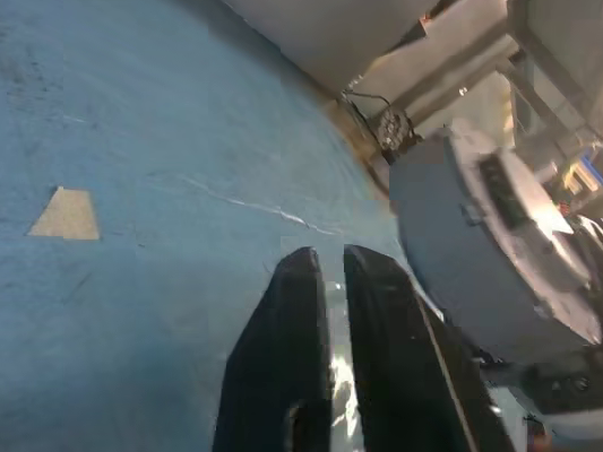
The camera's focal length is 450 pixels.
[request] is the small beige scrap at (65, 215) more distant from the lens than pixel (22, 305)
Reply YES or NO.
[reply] YES
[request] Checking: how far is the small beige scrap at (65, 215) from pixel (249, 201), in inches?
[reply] 6 in
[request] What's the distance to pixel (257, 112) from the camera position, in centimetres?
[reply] 46 cm
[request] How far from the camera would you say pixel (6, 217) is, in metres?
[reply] 0.14 m
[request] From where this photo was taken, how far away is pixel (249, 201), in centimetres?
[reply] 31 cm
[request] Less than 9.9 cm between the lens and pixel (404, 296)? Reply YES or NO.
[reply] YES
